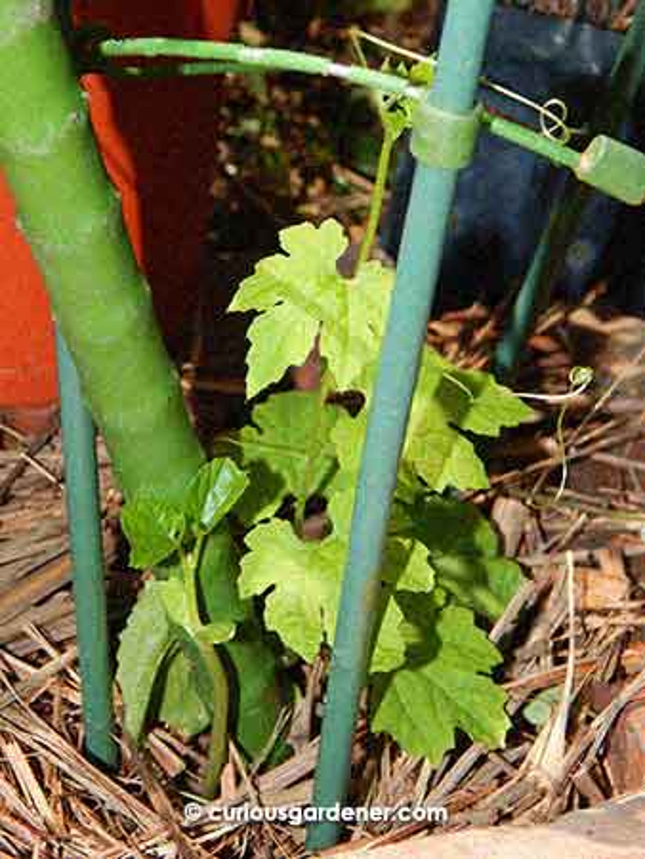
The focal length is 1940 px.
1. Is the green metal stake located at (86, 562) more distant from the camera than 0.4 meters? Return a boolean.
true
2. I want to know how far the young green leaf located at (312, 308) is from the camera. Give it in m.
0.573 meters
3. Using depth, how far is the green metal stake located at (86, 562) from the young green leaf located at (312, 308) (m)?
0.120 meters
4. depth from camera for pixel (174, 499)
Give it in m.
0.617 meters
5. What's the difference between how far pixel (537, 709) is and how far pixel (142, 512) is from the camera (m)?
0.116 meters
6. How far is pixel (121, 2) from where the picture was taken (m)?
0.668 meters
